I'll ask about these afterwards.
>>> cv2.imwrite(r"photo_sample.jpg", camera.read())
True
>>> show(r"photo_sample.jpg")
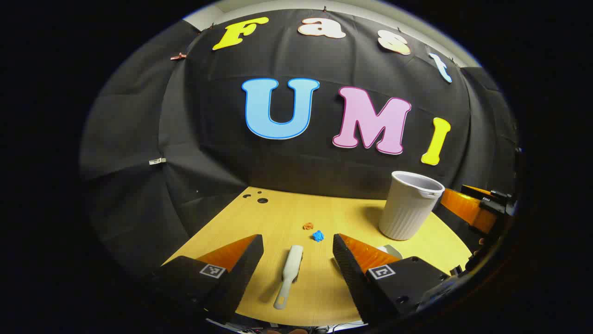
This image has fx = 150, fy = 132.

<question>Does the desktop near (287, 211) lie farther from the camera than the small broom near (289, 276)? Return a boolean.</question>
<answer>true</answer>
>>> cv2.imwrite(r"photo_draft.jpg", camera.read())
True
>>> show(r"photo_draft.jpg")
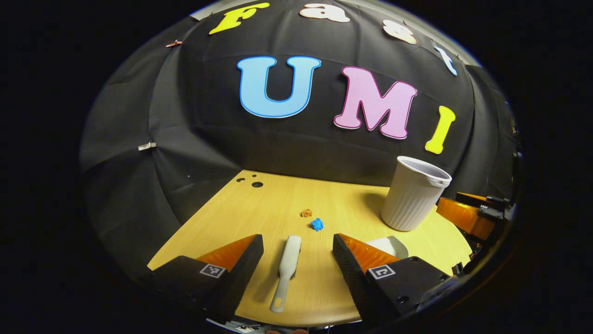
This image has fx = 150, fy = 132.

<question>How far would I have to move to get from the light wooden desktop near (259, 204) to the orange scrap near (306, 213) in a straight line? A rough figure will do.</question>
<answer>Best guess: 16 cm.</answer>
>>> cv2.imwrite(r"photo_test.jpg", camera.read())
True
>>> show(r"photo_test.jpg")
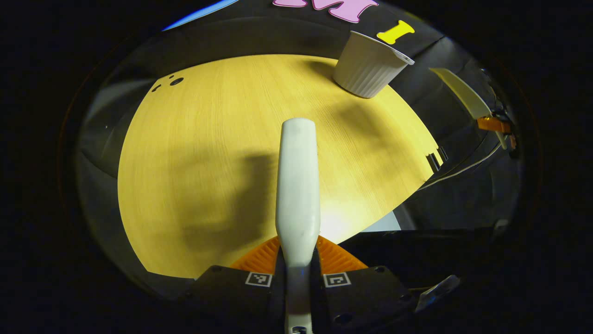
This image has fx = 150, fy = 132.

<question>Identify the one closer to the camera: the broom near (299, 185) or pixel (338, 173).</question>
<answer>The broom near (299, 185) is closer to the camera.</answer>
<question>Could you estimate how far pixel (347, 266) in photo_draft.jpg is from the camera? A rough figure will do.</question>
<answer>The camera is 9 cm from pixel (347, 266) in photo_draft.jpg.</answer>
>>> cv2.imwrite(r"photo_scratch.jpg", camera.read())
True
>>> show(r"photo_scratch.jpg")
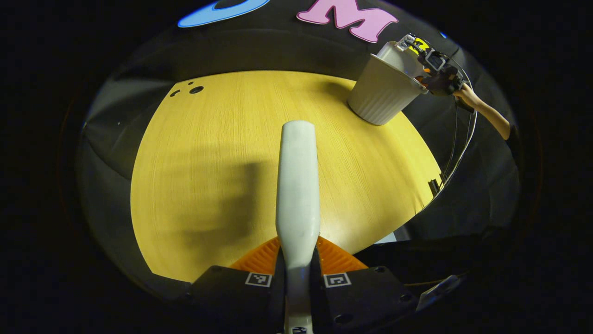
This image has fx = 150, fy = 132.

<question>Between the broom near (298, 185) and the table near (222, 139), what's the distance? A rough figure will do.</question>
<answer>My estimate is 27 cm.</answer>
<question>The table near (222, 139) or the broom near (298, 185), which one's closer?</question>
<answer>The broom is nearer the lens.</answer>
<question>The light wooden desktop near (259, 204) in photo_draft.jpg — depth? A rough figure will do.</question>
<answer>About 47 cm from the camera.</answer>
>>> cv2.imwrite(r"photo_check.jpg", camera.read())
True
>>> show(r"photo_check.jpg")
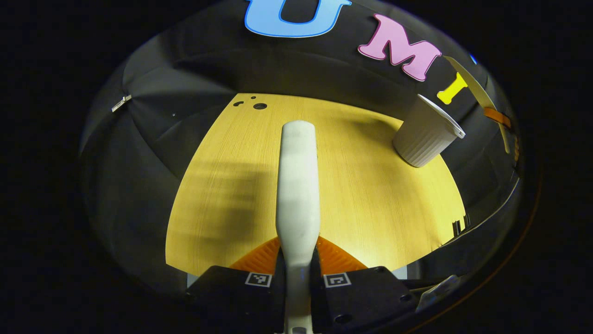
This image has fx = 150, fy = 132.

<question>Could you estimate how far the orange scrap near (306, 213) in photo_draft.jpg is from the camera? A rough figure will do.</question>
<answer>I'd say 44 cm.</answer>
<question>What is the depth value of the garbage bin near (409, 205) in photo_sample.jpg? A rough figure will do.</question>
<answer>Maybe 30 cm.</answer>
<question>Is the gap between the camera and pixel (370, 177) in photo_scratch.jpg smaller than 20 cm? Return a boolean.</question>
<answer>false</answer>
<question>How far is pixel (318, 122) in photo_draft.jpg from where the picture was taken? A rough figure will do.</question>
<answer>About 51 cm.</answer>
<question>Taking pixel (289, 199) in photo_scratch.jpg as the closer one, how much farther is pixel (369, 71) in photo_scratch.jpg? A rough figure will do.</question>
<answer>19 cm.</answer>
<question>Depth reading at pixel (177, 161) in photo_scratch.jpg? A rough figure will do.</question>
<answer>Roughly 26 cm from the viewpoint.</answer>
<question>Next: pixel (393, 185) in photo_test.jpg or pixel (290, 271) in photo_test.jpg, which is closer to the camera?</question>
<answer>Pixel (290, 271) in photo_test.jpg is closer to the camera.</answer>
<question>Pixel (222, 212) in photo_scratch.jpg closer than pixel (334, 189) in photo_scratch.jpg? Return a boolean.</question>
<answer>true</answer>
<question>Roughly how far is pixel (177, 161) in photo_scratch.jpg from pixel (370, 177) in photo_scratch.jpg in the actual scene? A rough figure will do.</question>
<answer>I'd say 47 cm.</answer>
